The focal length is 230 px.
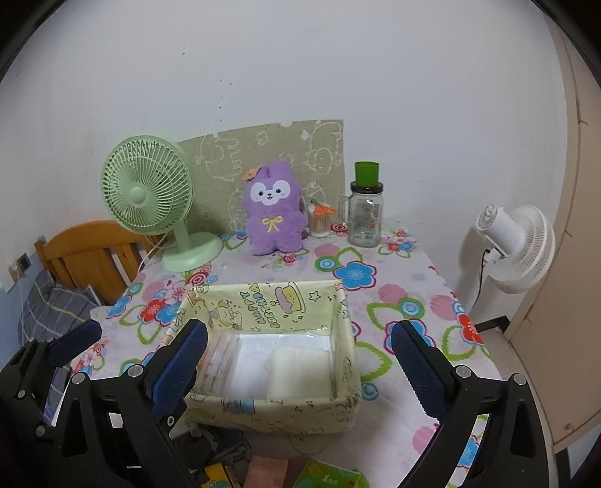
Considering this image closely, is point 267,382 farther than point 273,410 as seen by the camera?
Yes

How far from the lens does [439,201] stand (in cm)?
59.3

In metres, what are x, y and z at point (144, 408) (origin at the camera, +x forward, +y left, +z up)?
(0.048, 0.048, -0.047)

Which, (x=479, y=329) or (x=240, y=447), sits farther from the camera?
(x=479, y=329)

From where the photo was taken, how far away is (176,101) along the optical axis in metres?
0.443

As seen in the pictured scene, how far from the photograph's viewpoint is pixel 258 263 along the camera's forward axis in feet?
1.639

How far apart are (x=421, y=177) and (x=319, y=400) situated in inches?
24.50

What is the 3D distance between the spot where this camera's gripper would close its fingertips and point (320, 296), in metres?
0.150

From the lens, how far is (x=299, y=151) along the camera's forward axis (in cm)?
53.7

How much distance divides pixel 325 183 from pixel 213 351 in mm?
478

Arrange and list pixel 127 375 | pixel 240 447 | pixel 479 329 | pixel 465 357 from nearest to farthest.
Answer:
pixel 127 375
pixel 240 447
pixel 465 357
pixel 479 329

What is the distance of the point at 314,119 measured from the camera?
0.492 m

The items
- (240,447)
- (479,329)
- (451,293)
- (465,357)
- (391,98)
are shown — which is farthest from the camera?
(479,329)

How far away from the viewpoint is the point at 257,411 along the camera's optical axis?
15.2cm

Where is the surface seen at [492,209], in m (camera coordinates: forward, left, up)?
(0.469, -0.542, 0.133)

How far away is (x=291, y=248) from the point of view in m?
0.514

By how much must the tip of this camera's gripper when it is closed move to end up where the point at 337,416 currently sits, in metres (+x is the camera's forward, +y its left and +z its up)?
(0.031, -0.032, -0.099)

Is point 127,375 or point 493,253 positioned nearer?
point 127,375

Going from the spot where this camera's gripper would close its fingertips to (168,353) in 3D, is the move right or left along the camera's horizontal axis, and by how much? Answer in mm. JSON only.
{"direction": "left", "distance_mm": 55}

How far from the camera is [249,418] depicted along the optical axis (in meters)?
0.164

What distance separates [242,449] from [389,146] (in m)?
0.671

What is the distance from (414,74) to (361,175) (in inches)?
13.96

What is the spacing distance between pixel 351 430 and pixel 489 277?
0.660 metres

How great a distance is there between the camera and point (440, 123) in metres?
0.470

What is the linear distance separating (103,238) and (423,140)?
1.075 metres

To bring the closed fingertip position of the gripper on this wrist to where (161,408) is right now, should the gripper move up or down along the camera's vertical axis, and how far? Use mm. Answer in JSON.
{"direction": "down", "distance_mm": 18}

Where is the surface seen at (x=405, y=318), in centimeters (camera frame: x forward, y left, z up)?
(32.6, -16.7, -9.7)
